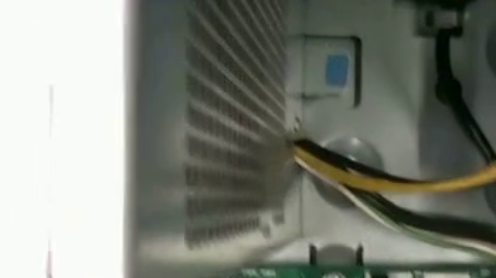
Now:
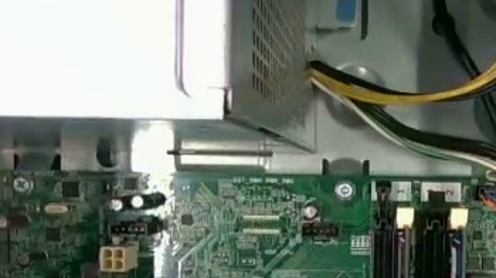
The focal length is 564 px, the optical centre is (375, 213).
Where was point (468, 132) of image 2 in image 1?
[477, 213]
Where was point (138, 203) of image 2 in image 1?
out of view
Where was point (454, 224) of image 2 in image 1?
out of view
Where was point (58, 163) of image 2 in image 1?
hidden
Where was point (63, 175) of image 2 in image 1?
hidden
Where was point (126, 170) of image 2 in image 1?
hidden
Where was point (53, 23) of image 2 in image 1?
out of view
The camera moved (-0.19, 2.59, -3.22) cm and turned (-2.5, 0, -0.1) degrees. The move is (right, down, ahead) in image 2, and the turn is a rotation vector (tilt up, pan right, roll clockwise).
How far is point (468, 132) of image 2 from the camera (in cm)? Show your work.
Match in image 1: (477, 213)
Lens distortion: small
Corrected for the turn = (477, 213) rotated by (2.5, 0, 0.1) degrees = (477, 189)
Parallax in y = 189 - 132 = 57 px
Pixels from centre = 189 - 213 = -24 px
Depth = (focal length · move down - pixels from centre · move ahead) / parallax = (564 · 2.59 - (-24) · (-3.22)) / 57 = (1460.76 - 77.28) / 57 = 1383.48 / 57 = 24.3 cm
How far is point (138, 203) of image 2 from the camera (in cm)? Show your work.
Match in image 1: out of view, so can't triangulate
Estimated depth ≈ 22.7 cm
